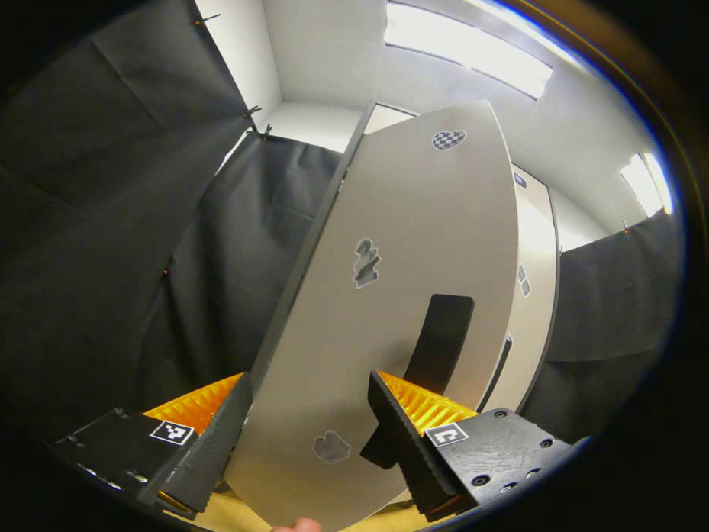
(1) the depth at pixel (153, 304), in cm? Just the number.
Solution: 66.0
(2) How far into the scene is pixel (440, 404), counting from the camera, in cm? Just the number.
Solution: 9.9
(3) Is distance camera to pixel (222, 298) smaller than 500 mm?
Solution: no
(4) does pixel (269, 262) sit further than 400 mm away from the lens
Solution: yes
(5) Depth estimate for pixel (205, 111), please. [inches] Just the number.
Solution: 22.8
